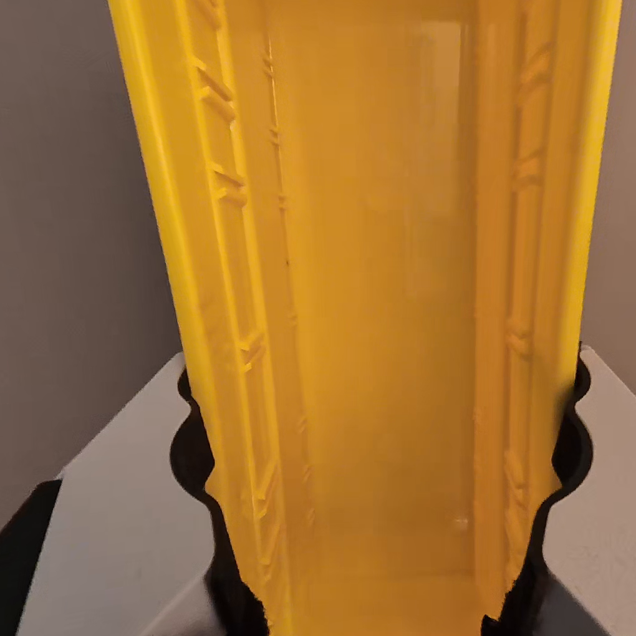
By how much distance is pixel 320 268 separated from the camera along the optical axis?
0.210 metres

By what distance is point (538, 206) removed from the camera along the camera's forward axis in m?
0.130

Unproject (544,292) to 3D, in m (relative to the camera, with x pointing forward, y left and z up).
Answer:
(0.123, -0.058, 0.006)

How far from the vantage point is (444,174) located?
19.5 centimetres

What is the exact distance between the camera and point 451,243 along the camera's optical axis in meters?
0.198

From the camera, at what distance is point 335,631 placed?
0.203 m

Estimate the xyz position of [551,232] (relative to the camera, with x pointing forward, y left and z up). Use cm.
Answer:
(12.0, -5.8, 2.0)

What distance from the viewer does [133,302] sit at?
0.920ft

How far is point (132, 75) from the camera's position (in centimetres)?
11.9

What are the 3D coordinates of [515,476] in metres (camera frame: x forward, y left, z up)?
(0.145, -0.063, -0.051)

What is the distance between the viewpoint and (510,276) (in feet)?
0.500

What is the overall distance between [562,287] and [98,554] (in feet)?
0.347

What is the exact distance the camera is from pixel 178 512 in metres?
0.081
